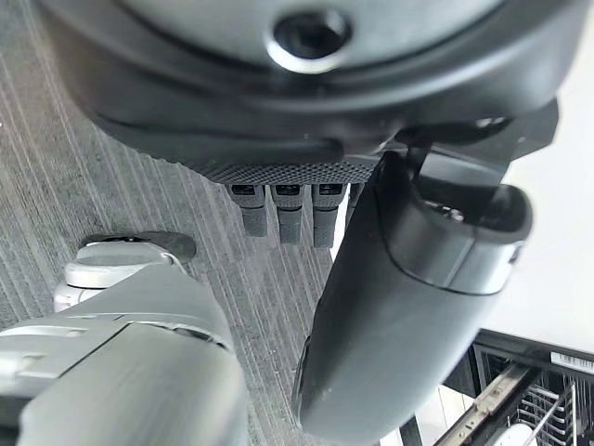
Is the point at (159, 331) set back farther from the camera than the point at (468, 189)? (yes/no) Yes
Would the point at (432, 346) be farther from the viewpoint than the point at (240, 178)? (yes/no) No
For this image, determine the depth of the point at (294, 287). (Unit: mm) 687 millimetres
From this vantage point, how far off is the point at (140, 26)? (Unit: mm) 42 millimetres
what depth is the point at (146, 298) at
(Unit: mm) 166 millimetres
